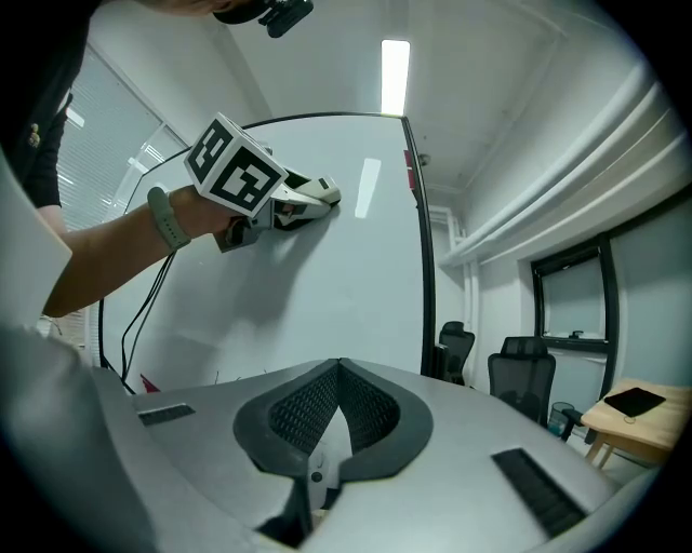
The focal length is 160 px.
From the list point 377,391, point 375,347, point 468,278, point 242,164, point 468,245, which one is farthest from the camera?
point 468,278

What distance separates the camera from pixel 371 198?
29.3cm

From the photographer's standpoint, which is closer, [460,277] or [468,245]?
[468,245]

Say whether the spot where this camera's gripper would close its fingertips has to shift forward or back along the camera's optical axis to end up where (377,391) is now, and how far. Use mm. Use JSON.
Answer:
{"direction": "back", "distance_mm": 39}

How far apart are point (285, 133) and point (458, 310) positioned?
9.431 feet

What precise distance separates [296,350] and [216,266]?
0.746 ft

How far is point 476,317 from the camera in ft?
6.752

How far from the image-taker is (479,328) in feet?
6.534

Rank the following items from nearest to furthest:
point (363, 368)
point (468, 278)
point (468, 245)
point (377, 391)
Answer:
point (377, 391), point (363, 368), point (468, 245), point (468, 278)

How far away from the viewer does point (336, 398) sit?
9.6 cm

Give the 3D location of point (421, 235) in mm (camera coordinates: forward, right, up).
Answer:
(279, 139, 73)

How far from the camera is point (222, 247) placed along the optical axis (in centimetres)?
20.3

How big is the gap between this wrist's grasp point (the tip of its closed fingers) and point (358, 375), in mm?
29

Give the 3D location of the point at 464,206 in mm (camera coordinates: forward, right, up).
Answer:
(2340, 2068, 1198)

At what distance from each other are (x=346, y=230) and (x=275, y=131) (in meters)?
0.392

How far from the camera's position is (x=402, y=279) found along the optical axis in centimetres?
26.4

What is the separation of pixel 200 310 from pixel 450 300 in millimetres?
2806

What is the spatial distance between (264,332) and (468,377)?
3.062 metres

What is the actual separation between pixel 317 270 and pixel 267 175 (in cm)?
16.3

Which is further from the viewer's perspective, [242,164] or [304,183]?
[304,183]

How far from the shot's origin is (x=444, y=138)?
5.013 feet

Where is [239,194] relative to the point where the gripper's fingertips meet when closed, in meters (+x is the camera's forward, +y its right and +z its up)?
(0.023, -0.093, 0.129)

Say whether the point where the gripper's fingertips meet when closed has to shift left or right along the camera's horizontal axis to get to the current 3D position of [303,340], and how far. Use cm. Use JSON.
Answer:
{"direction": "left", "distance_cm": 6.1}

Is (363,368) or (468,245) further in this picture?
(468,245)

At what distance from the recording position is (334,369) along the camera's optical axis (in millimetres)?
94

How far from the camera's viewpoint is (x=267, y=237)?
28.3cm

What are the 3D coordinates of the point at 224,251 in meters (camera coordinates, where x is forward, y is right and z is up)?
(0.207, -0.177, 0.036)
